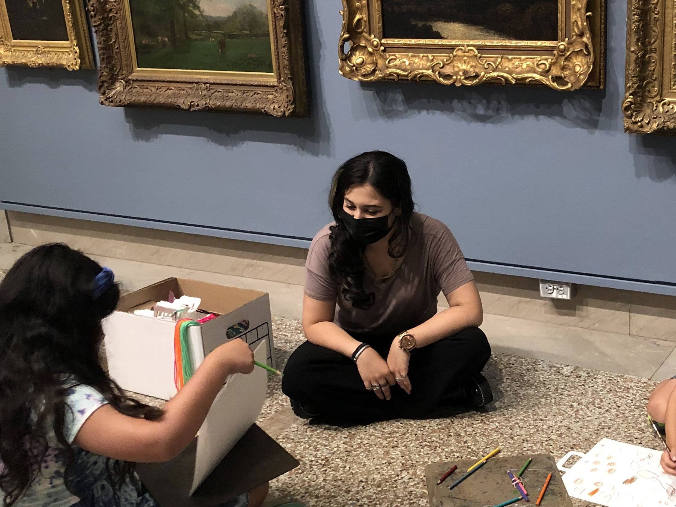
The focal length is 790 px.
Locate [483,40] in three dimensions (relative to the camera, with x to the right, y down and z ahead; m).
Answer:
(0.52, -0.76, 2.81)

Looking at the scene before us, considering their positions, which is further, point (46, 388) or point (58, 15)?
point (58, 15)

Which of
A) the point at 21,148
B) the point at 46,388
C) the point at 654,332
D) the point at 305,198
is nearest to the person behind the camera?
the point at 46,388

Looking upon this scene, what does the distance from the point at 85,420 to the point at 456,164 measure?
1.98 meters

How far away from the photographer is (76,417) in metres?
1.45

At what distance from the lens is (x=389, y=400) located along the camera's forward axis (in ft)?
8.05

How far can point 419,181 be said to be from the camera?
3.18 m

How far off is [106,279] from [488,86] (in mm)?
1835

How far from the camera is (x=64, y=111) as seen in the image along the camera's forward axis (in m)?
3.98

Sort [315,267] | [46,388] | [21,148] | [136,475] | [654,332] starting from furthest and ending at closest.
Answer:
[21,148], [654,332], [315,267], [136,475], [46,388]

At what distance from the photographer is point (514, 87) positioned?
9.42 feet

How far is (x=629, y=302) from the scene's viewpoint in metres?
2.97

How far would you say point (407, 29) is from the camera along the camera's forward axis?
2936 millimetres

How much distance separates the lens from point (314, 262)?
2428 mm

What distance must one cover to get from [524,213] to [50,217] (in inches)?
105

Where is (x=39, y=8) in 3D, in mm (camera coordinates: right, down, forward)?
(-1434, -1176, 3797)

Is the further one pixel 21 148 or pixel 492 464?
pixel 21 148

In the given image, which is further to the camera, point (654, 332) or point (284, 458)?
point (654, 332)

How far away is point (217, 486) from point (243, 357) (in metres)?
0.36

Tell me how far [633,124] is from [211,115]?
1.83m

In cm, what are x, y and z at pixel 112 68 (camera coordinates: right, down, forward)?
(-104, -85, 365)

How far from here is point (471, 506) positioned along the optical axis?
6.15ft

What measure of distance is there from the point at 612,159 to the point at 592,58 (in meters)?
0.37
